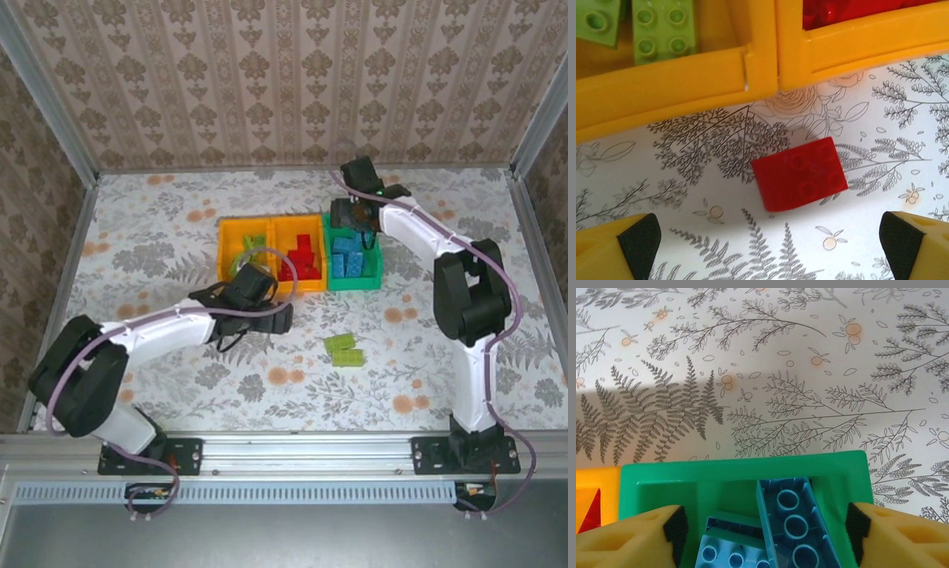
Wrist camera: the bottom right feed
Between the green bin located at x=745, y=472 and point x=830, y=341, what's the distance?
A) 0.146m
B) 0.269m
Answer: A) 0.146m
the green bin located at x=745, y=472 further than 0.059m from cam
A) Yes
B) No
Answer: A) Yes
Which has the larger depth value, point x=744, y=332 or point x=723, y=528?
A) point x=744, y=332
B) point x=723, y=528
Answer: A) point x=744, y=332
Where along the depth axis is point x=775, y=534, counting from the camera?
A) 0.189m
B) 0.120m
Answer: B) 0.120m
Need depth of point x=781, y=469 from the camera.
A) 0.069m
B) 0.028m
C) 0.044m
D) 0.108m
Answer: D) 0.108m
